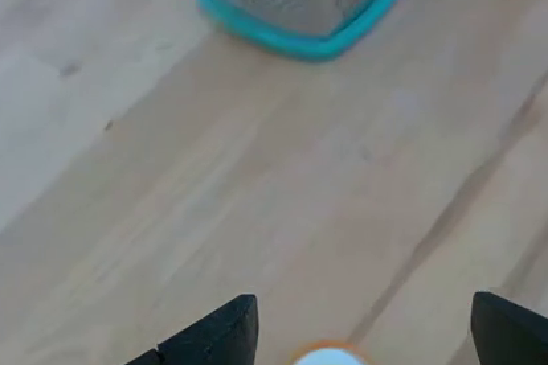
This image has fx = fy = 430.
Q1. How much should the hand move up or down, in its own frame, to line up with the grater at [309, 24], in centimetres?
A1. Up 8.5 centimetres

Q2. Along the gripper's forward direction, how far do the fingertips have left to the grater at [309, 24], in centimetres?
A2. ~17.6 centimetres

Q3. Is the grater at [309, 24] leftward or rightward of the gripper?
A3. Left

